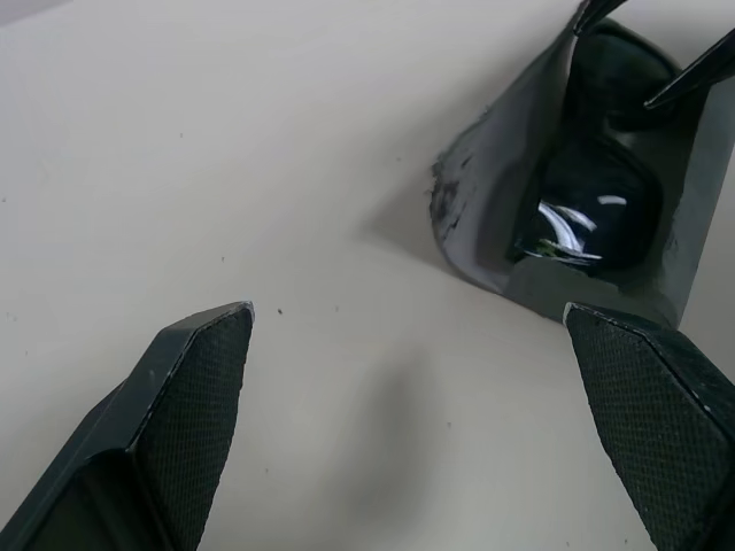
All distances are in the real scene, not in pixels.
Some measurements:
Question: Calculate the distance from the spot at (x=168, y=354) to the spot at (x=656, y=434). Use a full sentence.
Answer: The estimated distance from the spot at (x=656, y=434) to the spot at (x=168, y=354) is 3.0 in.

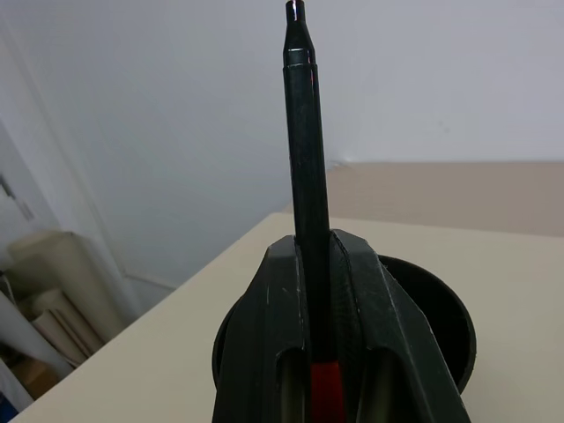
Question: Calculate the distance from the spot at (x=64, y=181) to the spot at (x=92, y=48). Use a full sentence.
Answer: The estimated distance from the spot at (x=92, y=48) to the spot at (x=64, y=181) is 18.8 in.

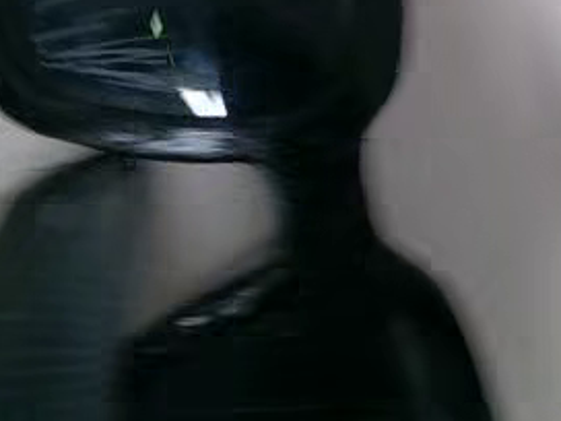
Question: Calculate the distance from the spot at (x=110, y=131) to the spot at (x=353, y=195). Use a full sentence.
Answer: The estimated distance from the spot at (x=353, y=195) to the spot at (x=110, y=131) is 1.3 in.

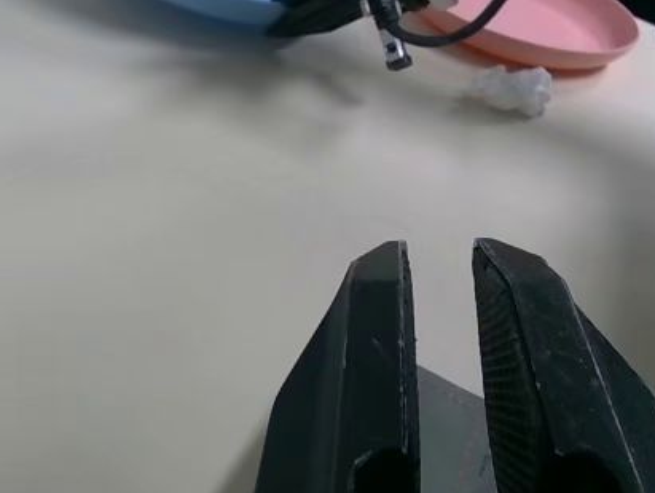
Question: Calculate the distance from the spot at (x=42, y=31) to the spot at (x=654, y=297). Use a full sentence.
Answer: The estimated distance from the spot at (x=654, y=297) to the spot at (x=42, y=31) is 13.8 in.

